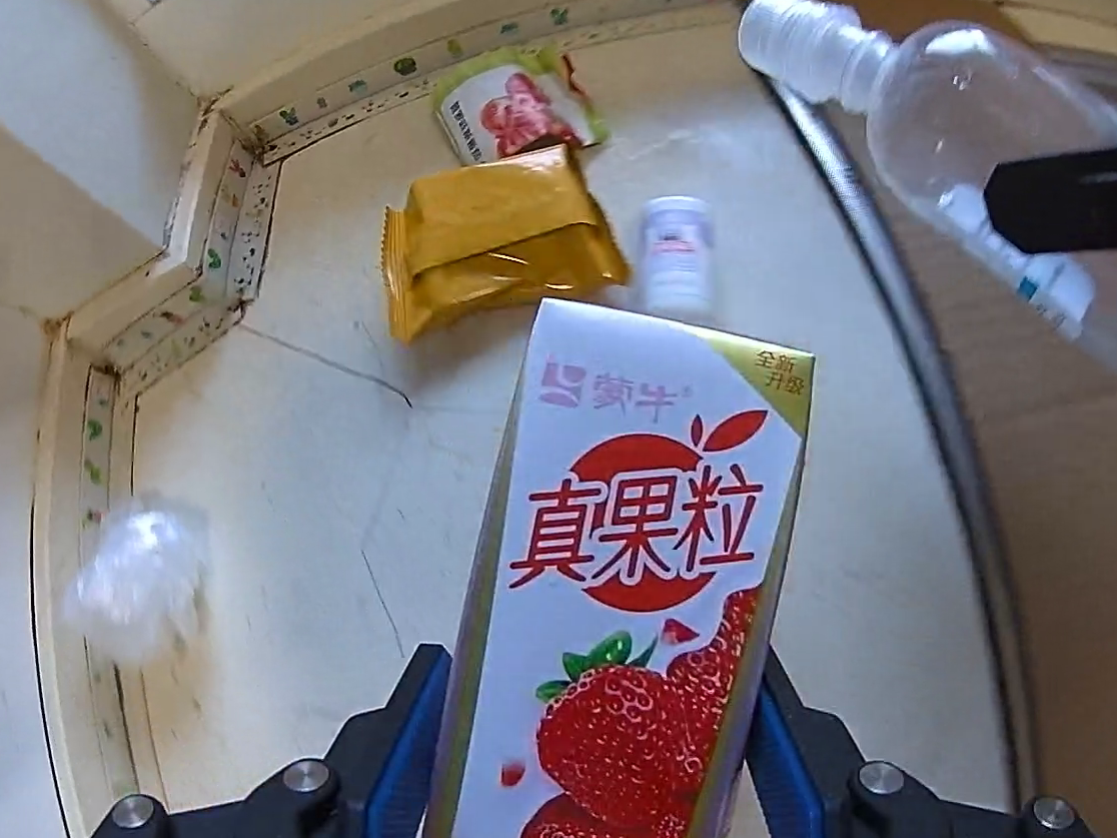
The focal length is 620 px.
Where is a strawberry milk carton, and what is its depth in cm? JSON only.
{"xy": [639, 547], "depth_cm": 9.8}
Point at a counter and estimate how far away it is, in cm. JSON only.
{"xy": [308, 447], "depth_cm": 21.5}
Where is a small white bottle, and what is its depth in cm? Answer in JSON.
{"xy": [679, 251], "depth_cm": 19.5}
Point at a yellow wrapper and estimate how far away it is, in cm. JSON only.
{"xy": [503, 246], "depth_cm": 18.8}
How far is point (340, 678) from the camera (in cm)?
19.8
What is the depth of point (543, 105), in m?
0.212
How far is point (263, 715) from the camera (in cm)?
20.1
